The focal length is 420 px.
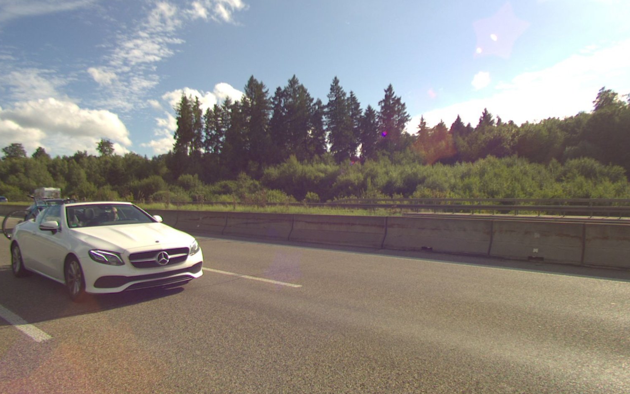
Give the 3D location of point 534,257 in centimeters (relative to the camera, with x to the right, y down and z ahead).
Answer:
(461, 124, 884)

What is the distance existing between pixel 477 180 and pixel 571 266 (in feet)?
197

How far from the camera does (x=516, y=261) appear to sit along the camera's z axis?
29.3 ft

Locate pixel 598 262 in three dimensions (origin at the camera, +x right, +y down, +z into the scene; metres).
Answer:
(5.43, 1.21, 8.05)

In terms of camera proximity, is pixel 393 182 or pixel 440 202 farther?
pixel 393 182

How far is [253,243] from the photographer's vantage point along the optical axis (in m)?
13.6

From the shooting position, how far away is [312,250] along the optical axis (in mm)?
11657

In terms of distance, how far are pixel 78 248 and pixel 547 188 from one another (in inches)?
2634

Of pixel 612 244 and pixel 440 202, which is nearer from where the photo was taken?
pixel 612 244

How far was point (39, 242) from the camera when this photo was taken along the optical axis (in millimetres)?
6887

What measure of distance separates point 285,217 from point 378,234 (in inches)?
144

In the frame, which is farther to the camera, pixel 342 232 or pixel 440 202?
pixel 440 202

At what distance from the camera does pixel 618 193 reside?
2068 inches

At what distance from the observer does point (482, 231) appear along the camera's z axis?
9.60 m

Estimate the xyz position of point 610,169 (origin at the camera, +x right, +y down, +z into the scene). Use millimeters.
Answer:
(46126, -4224, 65417)

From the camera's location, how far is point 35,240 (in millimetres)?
7010

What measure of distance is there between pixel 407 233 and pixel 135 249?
6.57m

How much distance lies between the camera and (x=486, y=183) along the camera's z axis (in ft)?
212

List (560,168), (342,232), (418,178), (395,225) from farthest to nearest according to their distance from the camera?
(560,168)
(418,178)
(342,232)
(395,225)

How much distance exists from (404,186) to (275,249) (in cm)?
5746

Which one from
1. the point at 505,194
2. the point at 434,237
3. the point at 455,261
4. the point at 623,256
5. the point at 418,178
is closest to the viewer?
the point at 623,256

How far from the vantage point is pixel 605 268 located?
7944mm

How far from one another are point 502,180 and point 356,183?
2428 cm
